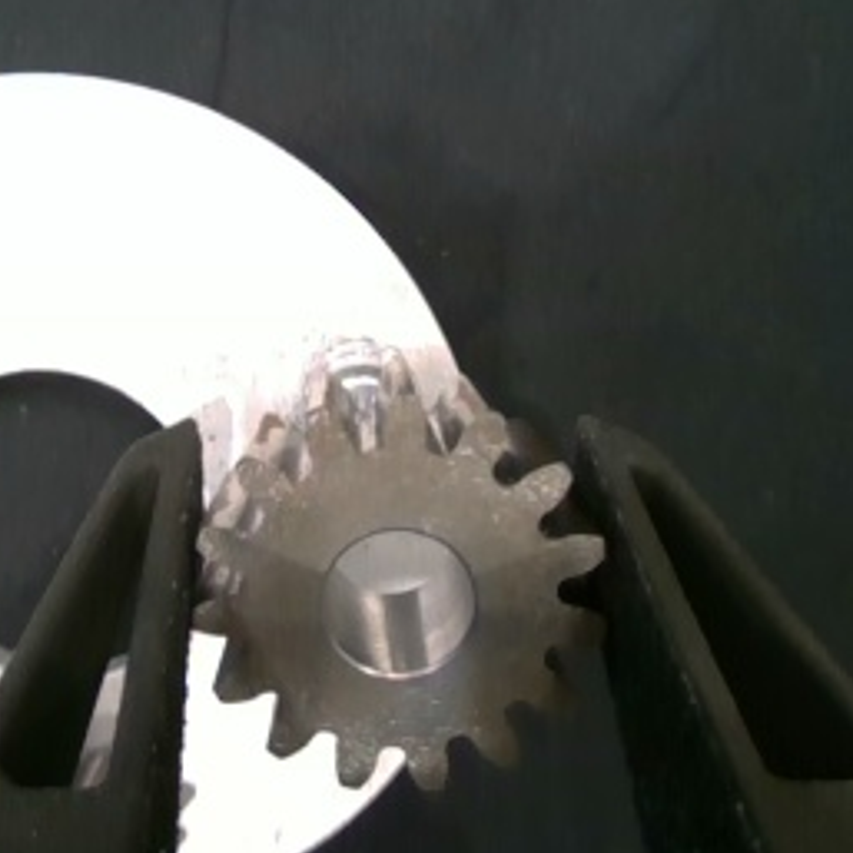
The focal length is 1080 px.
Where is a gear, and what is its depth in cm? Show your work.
Location: (383, 559)
Endpoints: (239, 461), (539, 708)
Size in the image = √((539 − 239)² + (708 − 461)²) = 389 px
Real size ≈ 3.8 cm
Distance = focal length × real size ÷ size in the image = 1080 × 3.8 ÷ 389 = 10.6 cm
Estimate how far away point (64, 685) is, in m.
0.087
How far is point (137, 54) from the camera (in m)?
0.163
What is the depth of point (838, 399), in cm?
16.6
